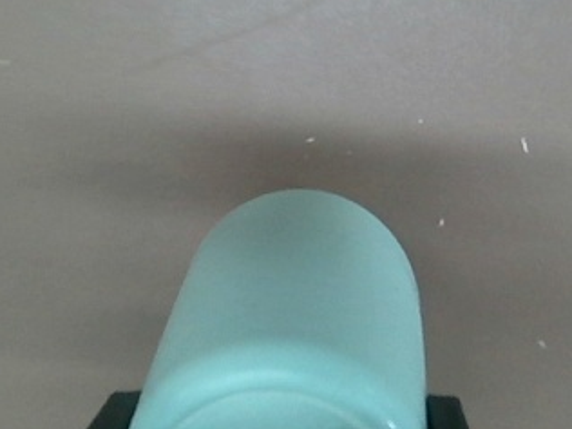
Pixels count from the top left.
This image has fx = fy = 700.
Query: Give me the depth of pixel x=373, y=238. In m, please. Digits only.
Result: 0.195
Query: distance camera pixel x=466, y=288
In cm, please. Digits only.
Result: 27.0
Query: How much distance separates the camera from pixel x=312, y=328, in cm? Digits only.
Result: 13.4
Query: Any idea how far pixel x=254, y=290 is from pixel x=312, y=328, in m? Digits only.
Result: 0.020
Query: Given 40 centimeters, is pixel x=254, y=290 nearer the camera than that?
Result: Yes
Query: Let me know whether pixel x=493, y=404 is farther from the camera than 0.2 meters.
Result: Yes
